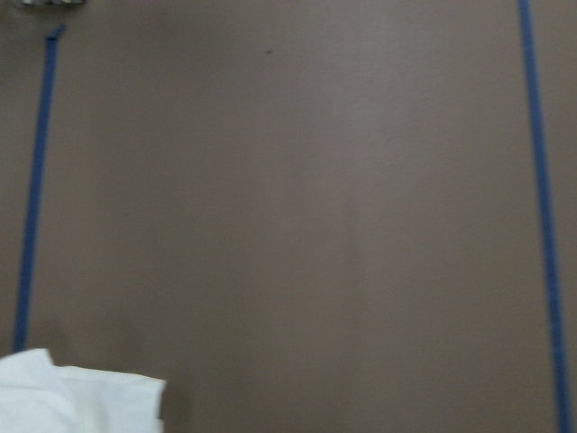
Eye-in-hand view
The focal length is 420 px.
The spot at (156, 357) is 0.0 centimetres above the work surface.
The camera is 31.8 centimetres above the work surface.
